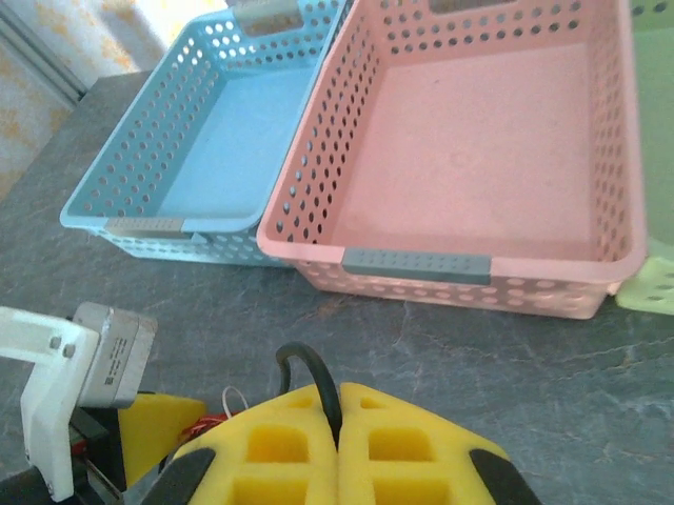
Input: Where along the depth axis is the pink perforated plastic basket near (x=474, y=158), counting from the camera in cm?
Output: 34.1
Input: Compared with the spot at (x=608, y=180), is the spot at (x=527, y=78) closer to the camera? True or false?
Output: False
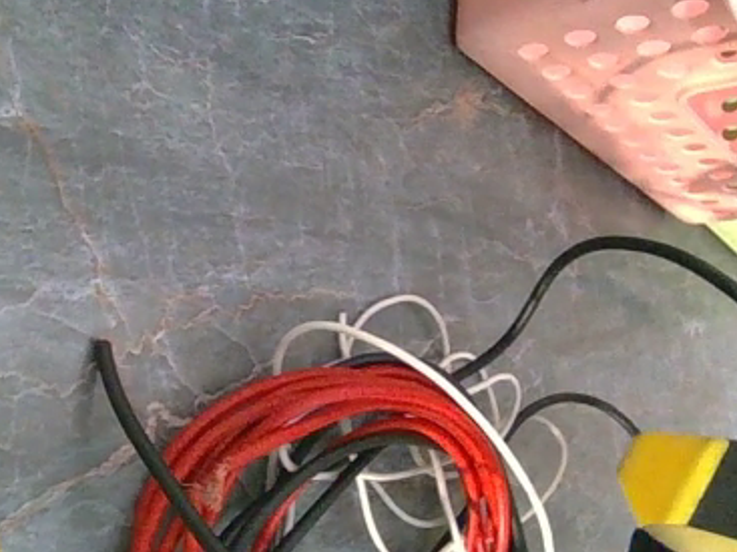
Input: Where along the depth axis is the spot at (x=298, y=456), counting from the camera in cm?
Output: 18.0
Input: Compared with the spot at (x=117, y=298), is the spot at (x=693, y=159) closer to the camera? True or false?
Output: False
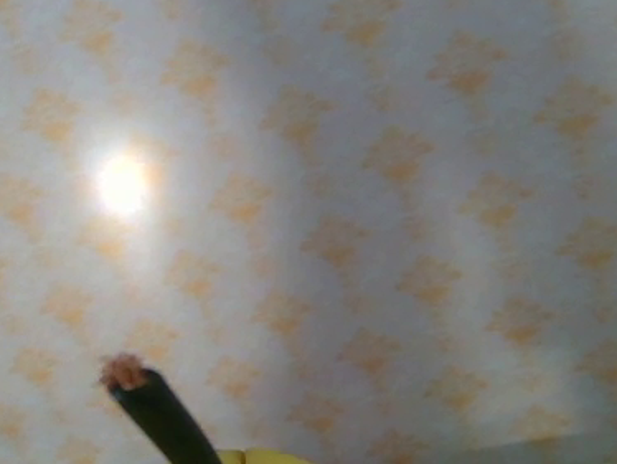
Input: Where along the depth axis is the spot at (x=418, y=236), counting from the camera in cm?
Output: 58.8
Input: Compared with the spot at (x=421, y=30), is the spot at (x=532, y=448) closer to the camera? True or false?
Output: False
